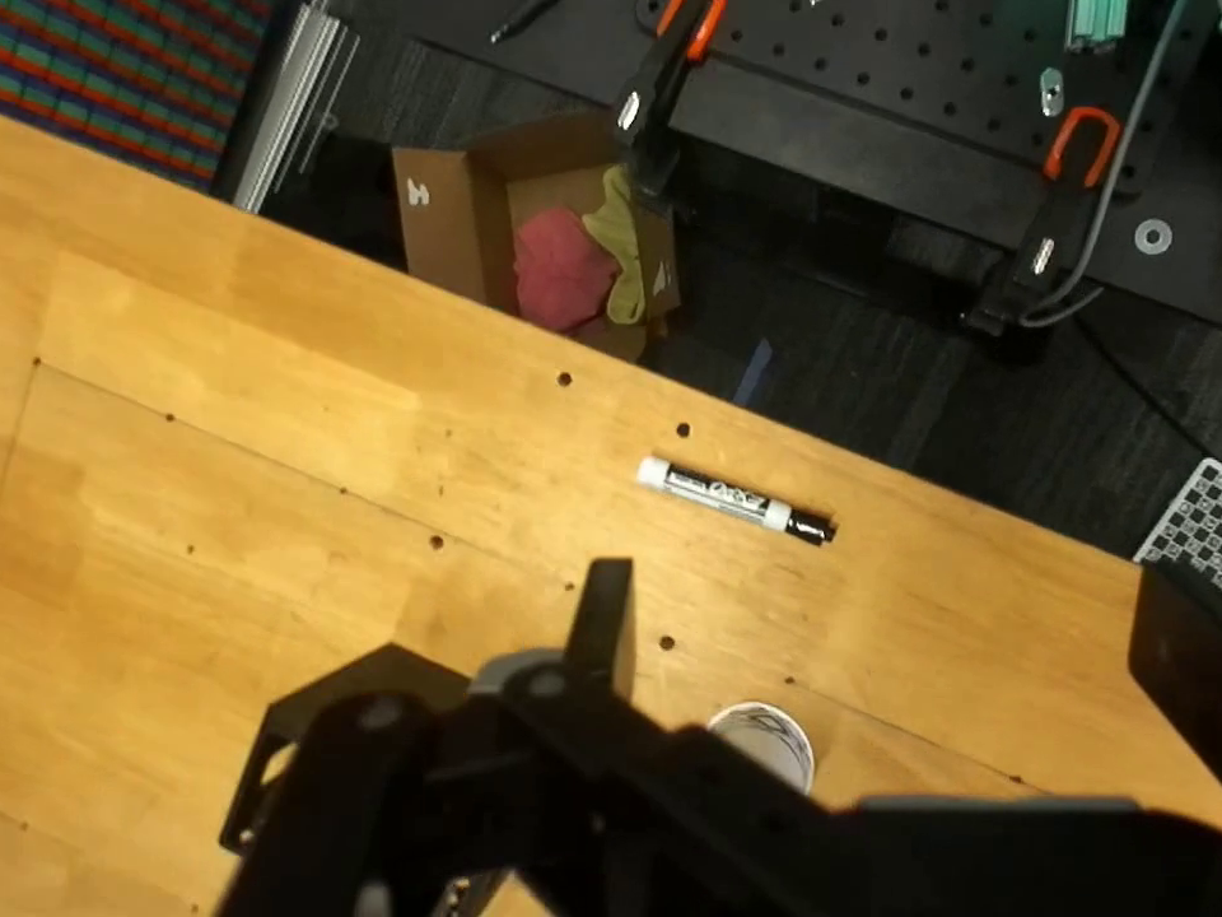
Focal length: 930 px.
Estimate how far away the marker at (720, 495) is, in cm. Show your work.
True span ~ 12.1 cm
Endpoints: (639, 467), (834, 535)
Span in the image = sqrt((834 - 639)**2 + (535 - 467)**2) = 207 px
Distance = focal length * true span / span in the image = 930 * 12.1 / 207 = 54.4 cm
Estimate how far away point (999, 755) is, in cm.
54.8
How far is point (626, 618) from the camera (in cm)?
14.0
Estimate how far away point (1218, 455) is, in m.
1.345
